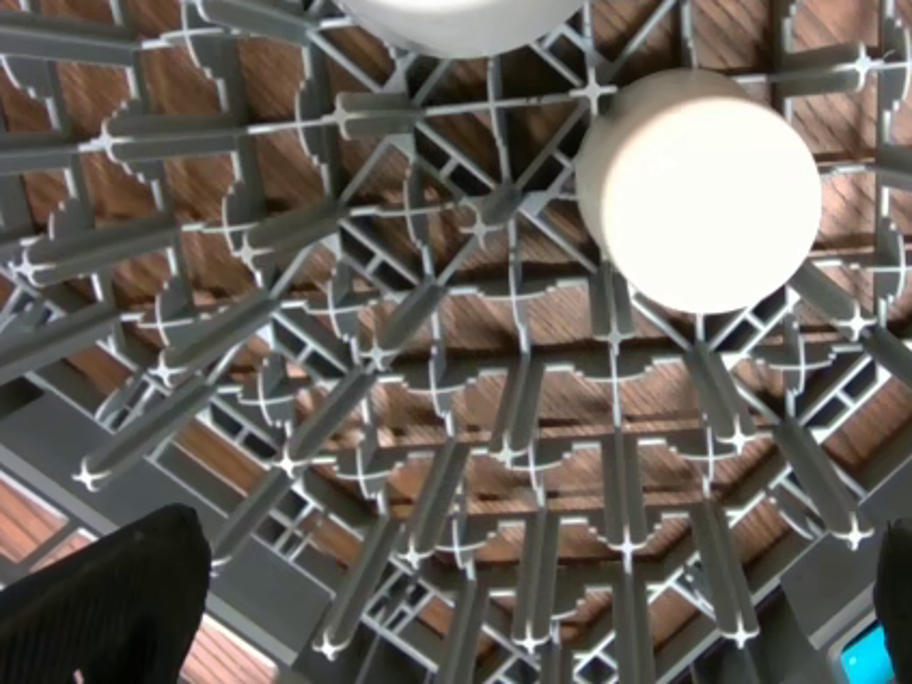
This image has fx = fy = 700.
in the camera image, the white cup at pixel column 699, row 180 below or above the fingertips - Above.
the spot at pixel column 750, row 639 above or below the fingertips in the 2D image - Below.
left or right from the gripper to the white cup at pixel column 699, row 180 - Right.
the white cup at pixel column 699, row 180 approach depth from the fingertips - 4.0 inches.
